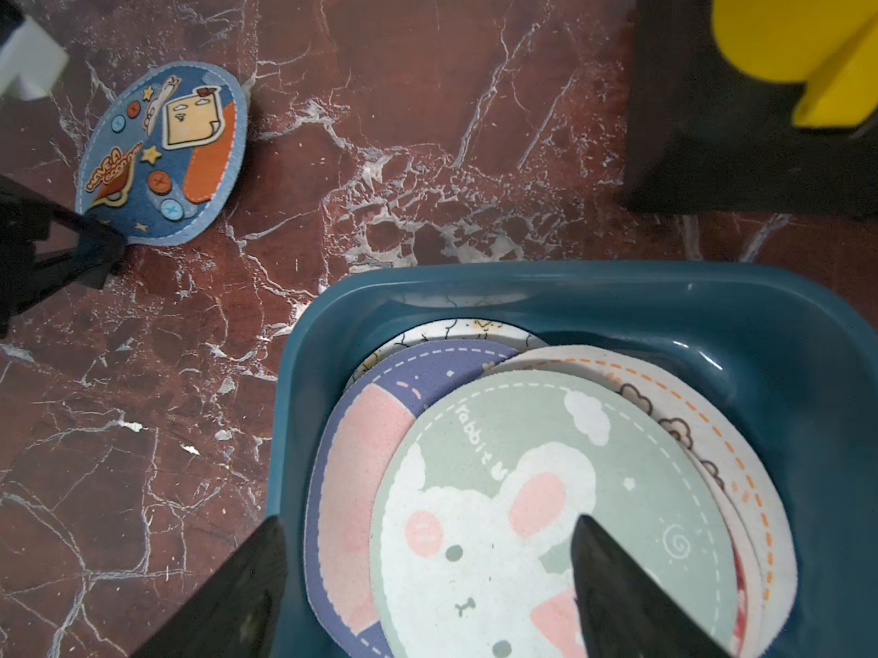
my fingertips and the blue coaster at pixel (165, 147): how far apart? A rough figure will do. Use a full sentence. The separation between the fingertips and the blue coaster at pixel (165, 147) measures 12 in.
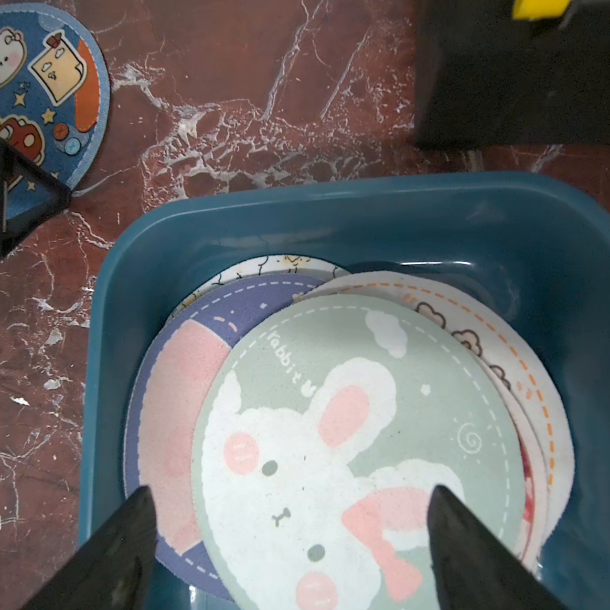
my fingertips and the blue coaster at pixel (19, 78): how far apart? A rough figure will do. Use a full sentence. The separation between the fingertips and the blue coaster at pixel (19, 78) measures 14 in.
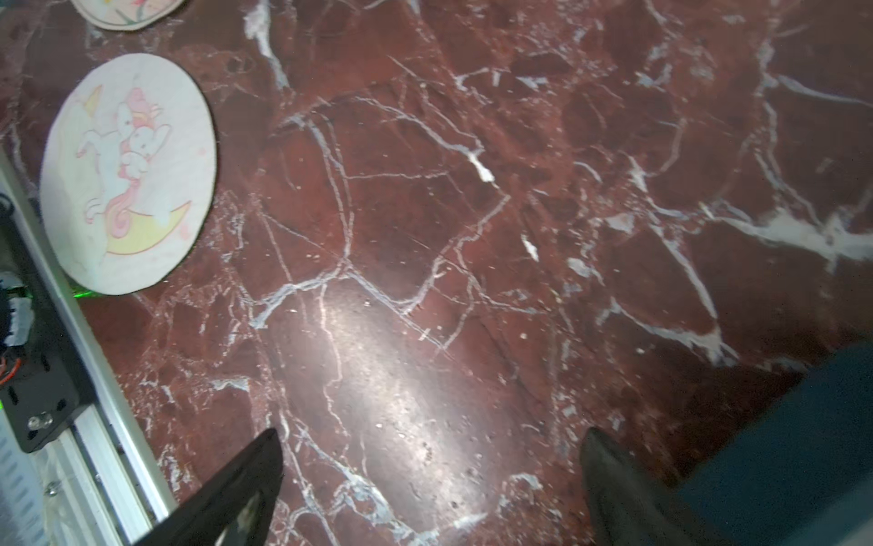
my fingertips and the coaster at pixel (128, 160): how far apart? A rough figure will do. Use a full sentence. The separation between the fingertips and the coaster at pixel (128, 160) measures 12 in.
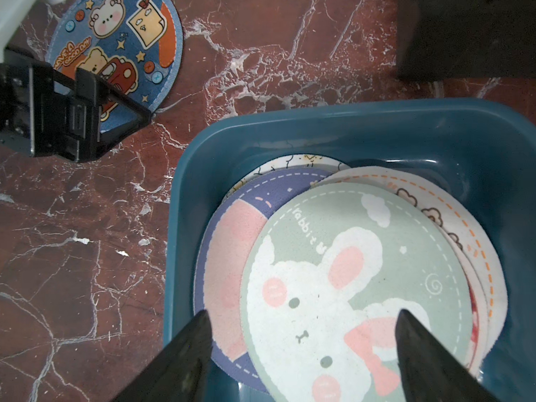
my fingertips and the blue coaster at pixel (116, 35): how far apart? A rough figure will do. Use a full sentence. The separation between the fingertips and the blue coaster at pixel (116, 35) measures 14 in.
